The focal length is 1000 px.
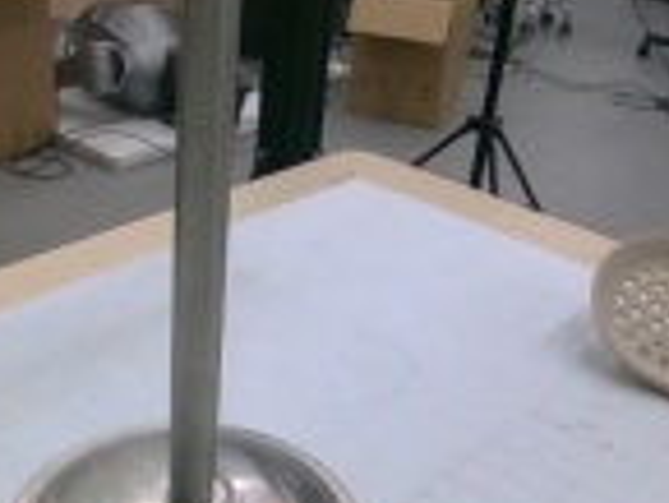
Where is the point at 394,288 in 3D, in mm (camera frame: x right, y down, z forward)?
(38, 25, 644)

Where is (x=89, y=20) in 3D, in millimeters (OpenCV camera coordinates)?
(-631, -589, 2640)

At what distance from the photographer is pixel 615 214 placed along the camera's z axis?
256.5cm

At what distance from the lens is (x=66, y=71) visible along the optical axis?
266.7 centimetres

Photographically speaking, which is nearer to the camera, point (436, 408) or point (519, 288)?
point (436, 408)

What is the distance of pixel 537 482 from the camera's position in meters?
0.475

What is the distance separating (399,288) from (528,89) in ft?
9.910

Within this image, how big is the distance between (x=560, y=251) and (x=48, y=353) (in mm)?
376

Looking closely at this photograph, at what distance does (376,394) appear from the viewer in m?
0.529

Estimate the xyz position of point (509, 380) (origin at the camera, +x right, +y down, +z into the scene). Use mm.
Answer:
(99, 73, 559)

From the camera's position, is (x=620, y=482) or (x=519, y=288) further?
(x=519, y=288)

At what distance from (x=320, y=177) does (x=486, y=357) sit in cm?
27.4

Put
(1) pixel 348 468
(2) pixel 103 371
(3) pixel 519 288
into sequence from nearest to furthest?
(1) pixel 348 468, (2) pixel 103 371, (3) pixel 519 288

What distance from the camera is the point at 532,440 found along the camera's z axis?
0.508 metres

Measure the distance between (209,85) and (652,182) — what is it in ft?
8.738

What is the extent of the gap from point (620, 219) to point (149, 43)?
1271 millimetres

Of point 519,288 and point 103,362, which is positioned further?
point 519,288

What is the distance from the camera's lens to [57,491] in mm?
419

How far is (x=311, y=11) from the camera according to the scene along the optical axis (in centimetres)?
178.1

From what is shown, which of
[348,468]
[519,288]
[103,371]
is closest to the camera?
[348,468]

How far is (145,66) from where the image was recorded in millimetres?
2580

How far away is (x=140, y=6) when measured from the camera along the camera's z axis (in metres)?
2.660

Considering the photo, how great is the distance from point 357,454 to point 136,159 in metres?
1.994
